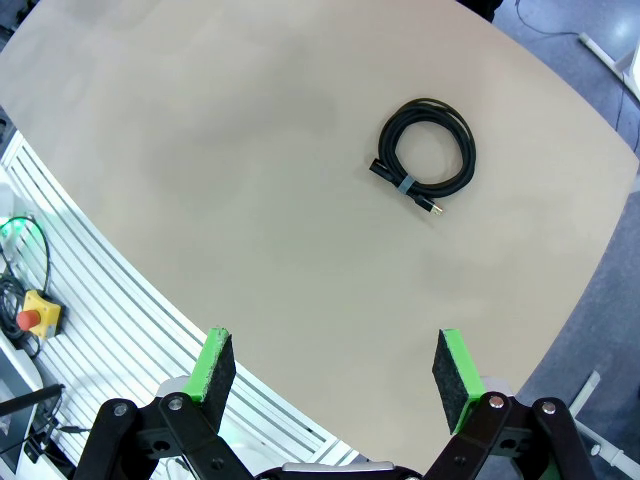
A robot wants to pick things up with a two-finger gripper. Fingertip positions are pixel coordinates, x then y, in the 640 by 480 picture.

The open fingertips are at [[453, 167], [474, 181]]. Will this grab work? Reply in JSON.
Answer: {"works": true}

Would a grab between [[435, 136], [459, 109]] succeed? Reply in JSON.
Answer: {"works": true}

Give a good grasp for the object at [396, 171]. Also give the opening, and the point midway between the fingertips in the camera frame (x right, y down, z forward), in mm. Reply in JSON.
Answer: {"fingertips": [[379, 119], [408, 138]], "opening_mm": 43, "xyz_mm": [90, -146, 427]}

